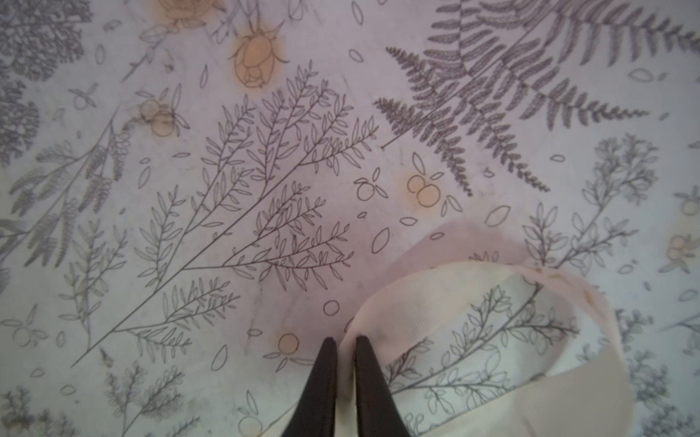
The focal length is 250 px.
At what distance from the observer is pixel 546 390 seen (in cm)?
9.5

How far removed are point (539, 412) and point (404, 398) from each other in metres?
0.052

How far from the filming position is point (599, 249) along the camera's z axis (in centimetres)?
9.2

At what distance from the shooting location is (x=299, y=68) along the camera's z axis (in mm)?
97

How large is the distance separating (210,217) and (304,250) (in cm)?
4.1

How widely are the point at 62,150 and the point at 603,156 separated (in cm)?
21.5

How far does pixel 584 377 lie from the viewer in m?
0.094

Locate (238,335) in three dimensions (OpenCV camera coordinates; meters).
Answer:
(-0.044, 0.047, 0.101)

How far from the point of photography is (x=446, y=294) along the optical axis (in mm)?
95

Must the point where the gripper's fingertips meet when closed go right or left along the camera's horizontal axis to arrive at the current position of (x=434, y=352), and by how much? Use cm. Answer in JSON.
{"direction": "right", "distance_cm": 3.6}

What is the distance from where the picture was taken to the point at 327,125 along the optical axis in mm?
97

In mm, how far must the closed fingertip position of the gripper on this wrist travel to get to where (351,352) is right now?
4

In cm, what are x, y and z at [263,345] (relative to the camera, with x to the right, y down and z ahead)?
(-3.4, 5.1, 10.0)

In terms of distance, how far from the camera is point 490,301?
0.312 feet

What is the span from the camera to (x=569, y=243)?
0.093m

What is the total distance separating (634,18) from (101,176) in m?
0.214

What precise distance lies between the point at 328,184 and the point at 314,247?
0.024 meters

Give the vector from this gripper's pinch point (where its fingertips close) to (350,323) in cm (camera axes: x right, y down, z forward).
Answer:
(0.3, -0.9, 0.4)

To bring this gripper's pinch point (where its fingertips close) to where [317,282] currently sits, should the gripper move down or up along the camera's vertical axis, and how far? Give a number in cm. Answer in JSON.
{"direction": "up", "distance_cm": 2.4}

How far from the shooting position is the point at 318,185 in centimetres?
9.7

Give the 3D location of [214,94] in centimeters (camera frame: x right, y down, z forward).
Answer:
(-5.3, -4.5, 9.9)
